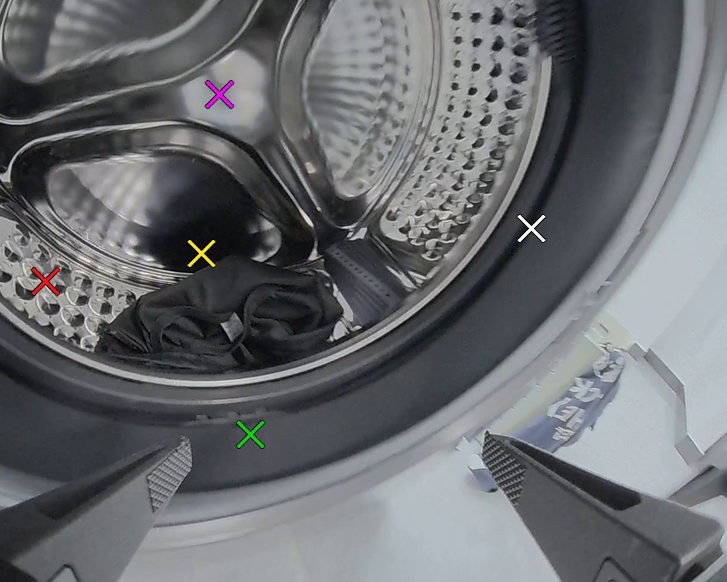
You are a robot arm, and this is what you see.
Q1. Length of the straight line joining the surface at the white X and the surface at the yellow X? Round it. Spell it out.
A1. thirty-five centimetres

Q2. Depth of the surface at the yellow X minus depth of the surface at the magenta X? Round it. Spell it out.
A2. eleven centimetres

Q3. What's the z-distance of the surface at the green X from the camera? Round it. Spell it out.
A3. seventeen centimetres

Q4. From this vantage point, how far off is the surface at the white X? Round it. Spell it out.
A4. eighteen centimetres

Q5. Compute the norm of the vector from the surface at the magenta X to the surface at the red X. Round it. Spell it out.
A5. twenty-four centimetres

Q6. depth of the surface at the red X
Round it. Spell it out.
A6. twenty centimetres

